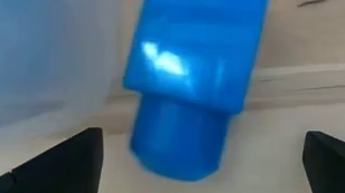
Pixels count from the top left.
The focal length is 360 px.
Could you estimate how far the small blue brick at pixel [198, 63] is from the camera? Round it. 0.09m
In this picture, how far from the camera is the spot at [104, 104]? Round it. 0.13m
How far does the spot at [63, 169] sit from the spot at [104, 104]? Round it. 0.06m
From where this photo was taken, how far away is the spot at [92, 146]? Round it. 0.09m
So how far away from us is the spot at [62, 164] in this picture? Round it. 0.08m
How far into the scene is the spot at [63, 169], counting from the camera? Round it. 0.08m
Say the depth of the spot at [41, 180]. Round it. 0.07m
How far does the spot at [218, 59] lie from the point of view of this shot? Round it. 0.09m
